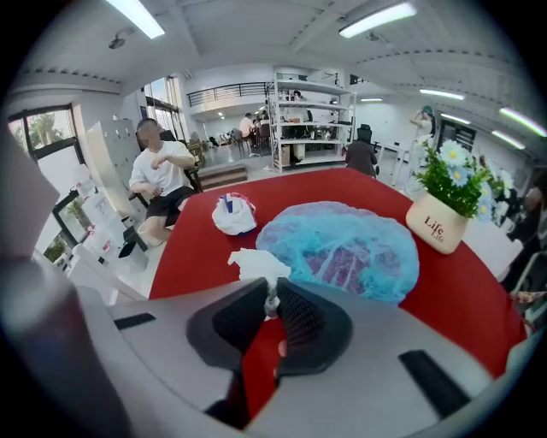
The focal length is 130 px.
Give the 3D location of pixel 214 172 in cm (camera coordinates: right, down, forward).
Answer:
(-138.8, -99.3, 271.0)

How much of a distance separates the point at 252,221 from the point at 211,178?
2851 mm

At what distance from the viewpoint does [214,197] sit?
1.118 ft

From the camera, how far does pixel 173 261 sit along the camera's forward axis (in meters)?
0.176

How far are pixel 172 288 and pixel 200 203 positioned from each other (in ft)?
0.785

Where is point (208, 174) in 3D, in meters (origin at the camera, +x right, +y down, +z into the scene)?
(-1.456, -0.903, 2.603)

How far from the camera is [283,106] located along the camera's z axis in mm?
2192

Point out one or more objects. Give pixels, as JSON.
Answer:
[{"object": "blue hairnet", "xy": [342, 249]}, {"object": "crumpled white tissue", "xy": [255, 265]}, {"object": "red table", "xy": [479, 299]}]

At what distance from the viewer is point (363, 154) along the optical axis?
5.364 feet

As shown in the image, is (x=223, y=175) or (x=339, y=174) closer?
(x=339, y=174)

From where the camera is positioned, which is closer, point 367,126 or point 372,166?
point 372,166

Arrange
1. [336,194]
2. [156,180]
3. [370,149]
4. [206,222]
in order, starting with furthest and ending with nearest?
[370,149]
[156,180]
[336,194]
[206,222]

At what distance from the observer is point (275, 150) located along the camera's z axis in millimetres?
2895

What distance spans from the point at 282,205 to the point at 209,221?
15.9 cm

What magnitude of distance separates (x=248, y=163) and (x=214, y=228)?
3.168 meters

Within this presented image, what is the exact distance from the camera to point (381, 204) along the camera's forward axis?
0.248 m

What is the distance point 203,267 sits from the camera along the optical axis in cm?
16.7

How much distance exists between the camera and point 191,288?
14.0 cm
